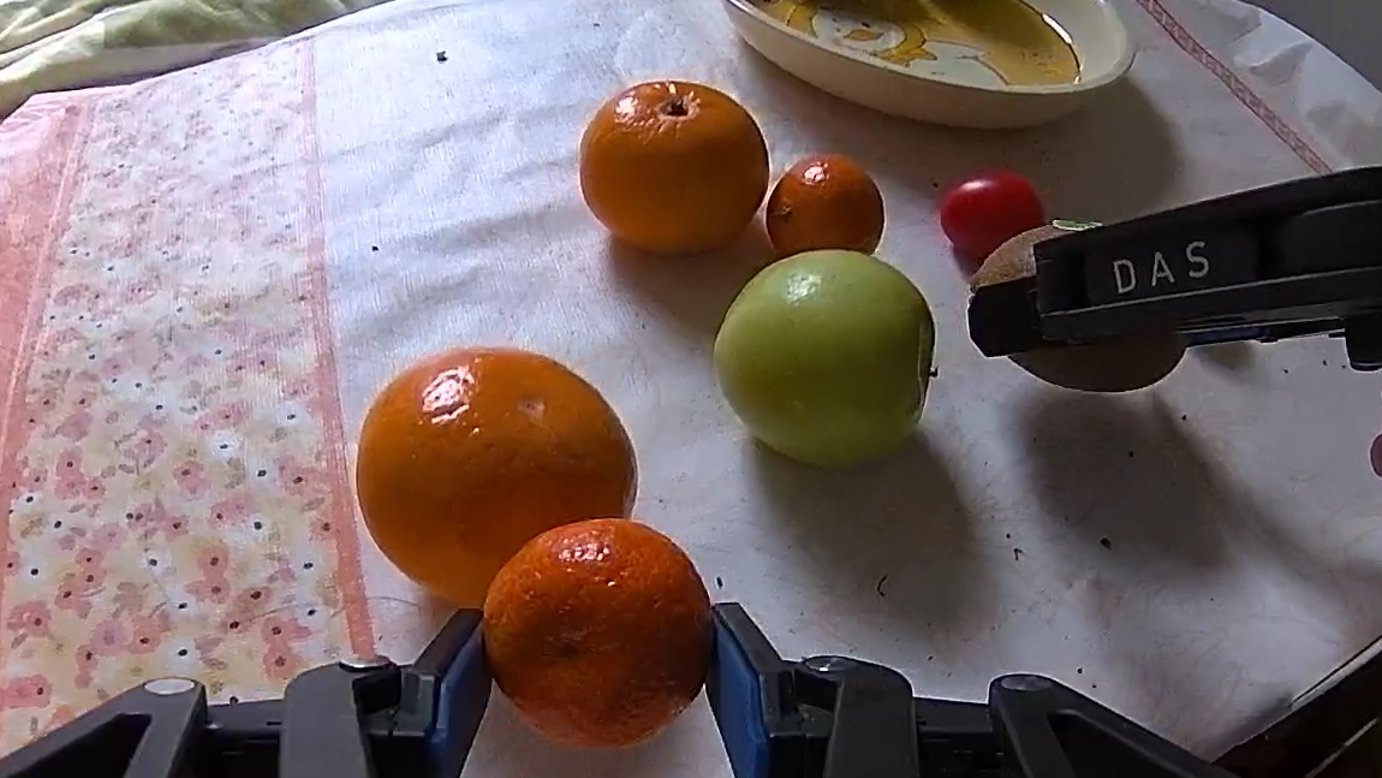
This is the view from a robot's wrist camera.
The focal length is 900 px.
Q1. Would the mandarin near (483, 451) be in the half of this photo touching the neighbouring image if the neighbour went on the right?
A: no
B: yes
A1. A

Q2. Pulling the bowl near (1011, 54) toward the side edge of the photo it's farthest from: right or left?
A: right
B: left
A2. B

